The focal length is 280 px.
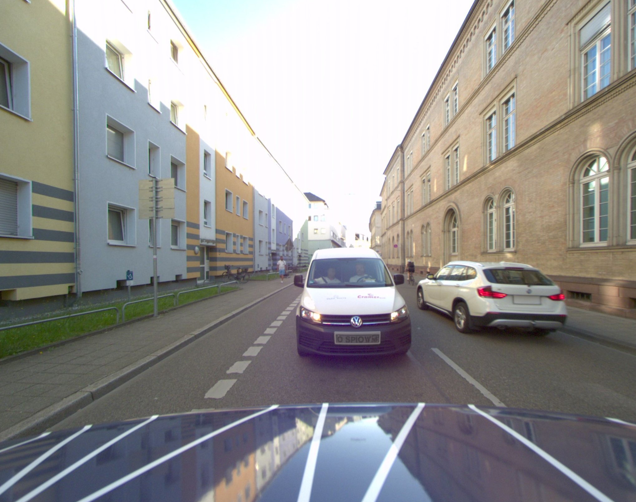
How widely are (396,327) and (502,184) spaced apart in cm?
1130

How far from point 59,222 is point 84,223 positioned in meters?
0.76

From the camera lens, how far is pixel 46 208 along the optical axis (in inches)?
290

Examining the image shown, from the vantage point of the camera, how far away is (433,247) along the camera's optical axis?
2132 cm

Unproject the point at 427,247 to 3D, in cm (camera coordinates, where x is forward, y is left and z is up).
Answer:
(2306, -903, 25)

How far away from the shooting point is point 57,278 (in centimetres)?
755

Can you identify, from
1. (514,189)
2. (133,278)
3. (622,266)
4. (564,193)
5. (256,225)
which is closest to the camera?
(622,266)

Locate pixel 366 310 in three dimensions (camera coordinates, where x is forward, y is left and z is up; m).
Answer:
(4.07, -0.70, -0.87)

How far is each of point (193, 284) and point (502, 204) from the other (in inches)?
595

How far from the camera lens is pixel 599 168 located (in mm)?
7848

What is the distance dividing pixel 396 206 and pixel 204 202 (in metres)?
24.2

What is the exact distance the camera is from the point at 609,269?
7.18 meters

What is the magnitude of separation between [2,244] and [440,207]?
20700mm

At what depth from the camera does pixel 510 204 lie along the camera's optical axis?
1211 cm

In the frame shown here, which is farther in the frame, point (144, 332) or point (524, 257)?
point (524, 257)

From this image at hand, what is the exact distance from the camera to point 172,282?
494 inches

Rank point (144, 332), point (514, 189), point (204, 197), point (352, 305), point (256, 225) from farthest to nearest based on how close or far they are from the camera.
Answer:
point (256, 225), point (204, 197), point (514, 189), point (144, 332), point (352, 305)

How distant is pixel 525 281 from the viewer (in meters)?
4.84

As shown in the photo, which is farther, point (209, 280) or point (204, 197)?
point (209, 280)

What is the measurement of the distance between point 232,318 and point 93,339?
3080 mm

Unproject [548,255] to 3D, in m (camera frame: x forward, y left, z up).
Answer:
(9.40, -7.85, -0.18)

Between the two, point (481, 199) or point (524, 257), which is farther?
point (481, 199)

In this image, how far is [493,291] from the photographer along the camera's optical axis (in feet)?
16.3
